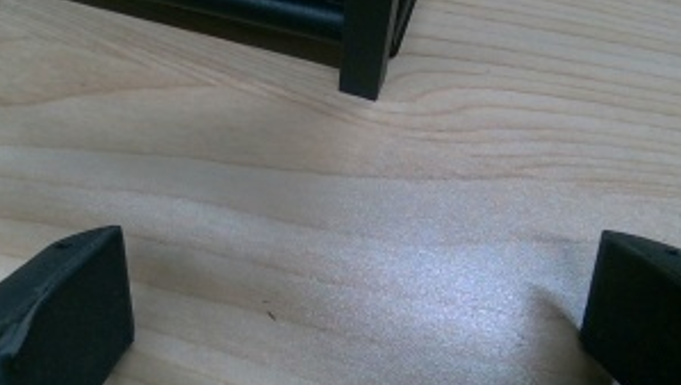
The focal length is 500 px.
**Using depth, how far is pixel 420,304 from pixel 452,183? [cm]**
approximately 3.4 cm

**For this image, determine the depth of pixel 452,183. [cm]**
approximately 13.3 cm

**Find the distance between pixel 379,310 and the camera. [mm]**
approximately 119 mm

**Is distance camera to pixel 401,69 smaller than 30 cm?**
yes

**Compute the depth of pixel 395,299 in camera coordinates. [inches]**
approximately 4.7 in

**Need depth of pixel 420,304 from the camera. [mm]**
approximately 120 mm

